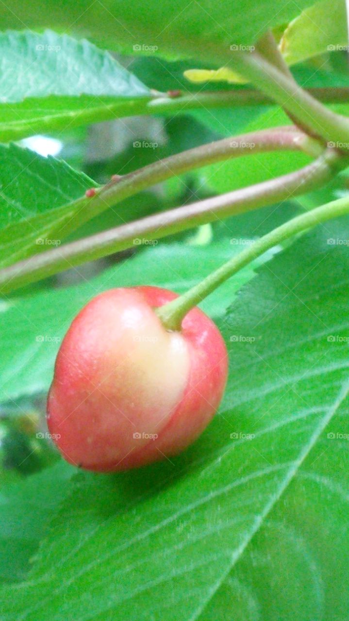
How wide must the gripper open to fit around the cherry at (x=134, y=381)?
2.0 centimeters
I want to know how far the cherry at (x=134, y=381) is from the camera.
9.7 centimeters
